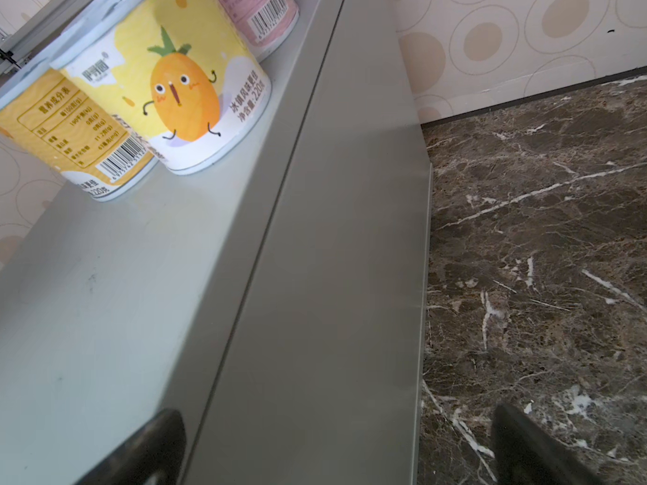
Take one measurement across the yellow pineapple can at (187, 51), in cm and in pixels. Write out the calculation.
Actual span ~ 6.4 cm
Edges: (125, 123), (223, 11)
Span in the image = sqrt((223 - 125)**2 + (123 - 11)**2) = 149 px
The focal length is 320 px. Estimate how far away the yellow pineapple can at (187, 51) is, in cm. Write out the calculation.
Depth = focal length * actual span / span in the image = 320 * 6.4 / 149 = 13.7 cm
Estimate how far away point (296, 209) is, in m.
0.17
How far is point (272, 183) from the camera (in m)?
0.15
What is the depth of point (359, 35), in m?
0.27
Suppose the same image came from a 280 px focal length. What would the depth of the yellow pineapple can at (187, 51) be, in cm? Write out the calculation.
Depth = focal length * actual span / span in the image = 280 * 6.4 / 149 = 12.0 cm
